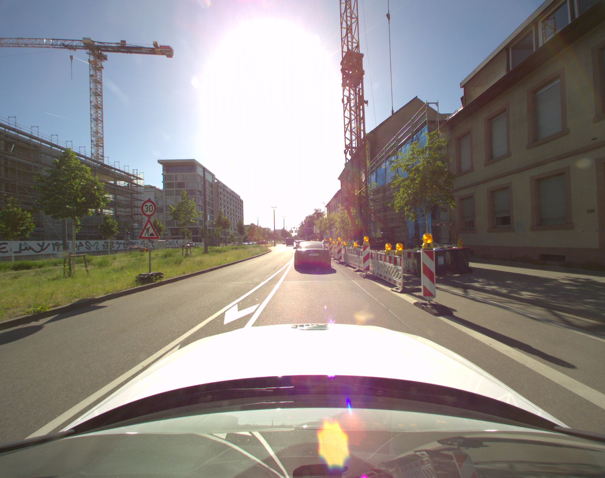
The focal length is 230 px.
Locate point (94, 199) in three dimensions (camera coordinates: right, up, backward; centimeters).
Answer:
(-951, 169, -1015)

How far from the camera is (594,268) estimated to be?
779 centimetres

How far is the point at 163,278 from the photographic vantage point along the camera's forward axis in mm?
8290

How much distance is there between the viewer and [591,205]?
789 cm

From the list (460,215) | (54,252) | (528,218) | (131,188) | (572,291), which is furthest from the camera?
(131,188)

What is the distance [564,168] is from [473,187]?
4.45m

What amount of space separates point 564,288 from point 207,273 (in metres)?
12.4

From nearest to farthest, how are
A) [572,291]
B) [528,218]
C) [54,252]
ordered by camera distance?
[572,291], [528,218], [54,252]

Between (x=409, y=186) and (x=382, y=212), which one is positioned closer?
(x=409, y=186)

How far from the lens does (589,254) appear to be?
7.96 metres

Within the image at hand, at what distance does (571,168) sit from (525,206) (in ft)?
6.88

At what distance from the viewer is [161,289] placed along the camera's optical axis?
737 cm

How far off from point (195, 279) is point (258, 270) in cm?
300

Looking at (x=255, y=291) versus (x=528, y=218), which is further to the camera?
(x=528, y=218)

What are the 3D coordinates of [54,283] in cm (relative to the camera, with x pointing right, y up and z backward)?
(-903, -162, -811)

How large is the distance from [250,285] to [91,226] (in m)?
61.5

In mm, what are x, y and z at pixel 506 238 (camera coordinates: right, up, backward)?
(9826, -59, -11149)

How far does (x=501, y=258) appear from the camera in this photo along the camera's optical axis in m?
11.4

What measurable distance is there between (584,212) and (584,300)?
17.5 ft

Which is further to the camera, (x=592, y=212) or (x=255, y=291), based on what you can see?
(x=592, y=212)

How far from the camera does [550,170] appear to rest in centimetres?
913

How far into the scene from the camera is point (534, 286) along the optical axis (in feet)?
21.2

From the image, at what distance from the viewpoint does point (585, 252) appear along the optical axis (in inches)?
318
